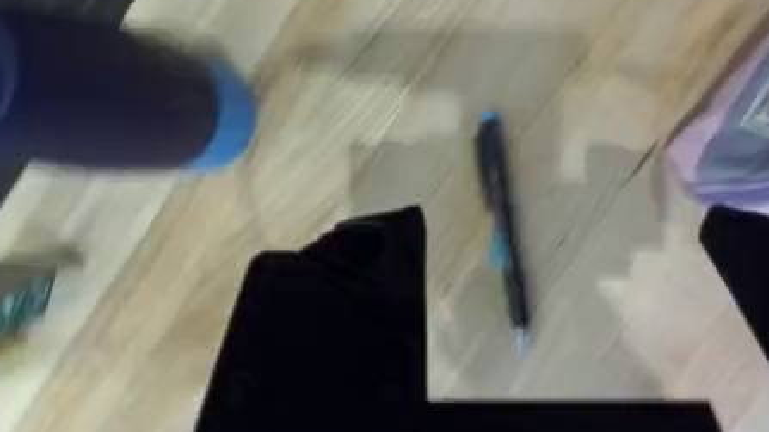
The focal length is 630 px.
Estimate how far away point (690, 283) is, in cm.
37.7
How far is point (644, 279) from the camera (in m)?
0.378
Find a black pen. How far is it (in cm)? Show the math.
Position in the image: (489, 133)
Endpoints: (485, 112), (519, 349)
Apparent span = √((519 − 485)² + (349 − 112)²) = 239 px
Real span ≈ 14.6 cm
Depth = focal length × real span / apparent span = 630 × 14.6 / 239 = 38.5 cm
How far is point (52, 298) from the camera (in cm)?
40.4
